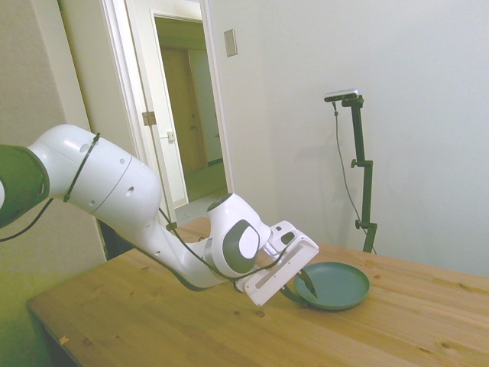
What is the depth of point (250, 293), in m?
0.678
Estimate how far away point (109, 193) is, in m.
0.433
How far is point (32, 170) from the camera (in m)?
0.362
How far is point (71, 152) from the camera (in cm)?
40.8
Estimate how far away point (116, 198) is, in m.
0.433
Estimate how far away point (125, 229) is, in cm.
48.1
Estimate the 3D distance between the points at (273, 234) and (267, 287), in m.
0.125
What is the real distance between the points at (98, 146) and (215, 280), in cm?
32.0
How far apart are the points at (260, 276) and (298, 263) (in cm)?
9.3
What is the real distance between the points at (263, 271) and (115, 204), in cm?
36.9
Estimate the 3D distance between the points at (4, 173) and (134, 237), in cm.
22.1
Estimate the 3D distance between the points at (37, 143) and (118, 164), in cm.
10.4
